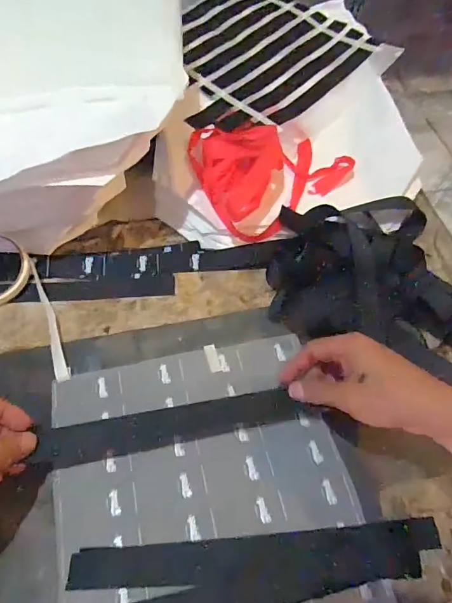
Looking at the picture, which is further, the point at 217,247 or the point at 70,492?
the point at 217,247

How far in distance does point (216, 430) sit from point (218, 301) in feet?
0.49

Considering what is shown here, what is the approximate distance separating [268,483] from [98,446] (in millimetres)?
160

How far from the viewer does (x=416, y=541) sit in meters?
0.37

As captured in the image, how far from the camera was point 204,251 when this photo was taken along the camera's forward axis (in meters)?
0.52

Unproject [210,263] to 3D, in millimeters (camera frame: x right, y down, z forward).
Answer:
(-19, -46, 516)

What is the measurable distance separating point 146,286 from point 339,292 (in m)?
0.22

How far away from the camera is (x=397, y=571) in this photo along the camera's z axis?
35.6 cm

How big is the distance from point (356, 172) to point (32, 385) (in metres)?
0.47

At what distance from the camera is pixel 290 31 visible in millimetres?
690

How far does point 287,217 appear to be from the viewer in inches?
20.53

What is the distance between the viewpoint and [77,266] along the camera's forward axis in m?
0.50

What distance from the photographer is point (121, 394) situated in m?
0.42

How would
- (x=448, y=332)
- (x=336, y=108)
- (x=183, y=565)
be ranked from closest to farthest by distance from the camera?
(x=183, y=565) < (x=448, y=332) < (x=336, y=108)

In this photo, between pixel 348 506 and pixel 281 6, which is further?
pixel 281 6

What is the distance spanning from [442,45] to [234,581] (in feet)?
5.12

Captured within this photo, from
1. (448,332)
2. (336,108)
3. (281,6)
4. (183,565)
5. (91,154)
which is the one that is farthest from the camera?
(281,6)

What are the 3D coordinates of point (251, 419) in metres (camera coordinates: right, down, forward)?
(0.025, 0.116, 0.417)

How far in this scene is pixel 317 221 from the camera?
516 millimetres

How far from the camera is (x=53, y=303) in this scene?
0.46 m

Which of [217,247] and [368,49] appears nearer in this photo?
[217,247]

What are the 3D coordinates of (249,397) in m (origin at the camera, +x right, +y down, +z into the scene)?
(0.024, 0.096, 0.429)

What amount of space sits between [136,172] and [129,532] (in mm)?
414
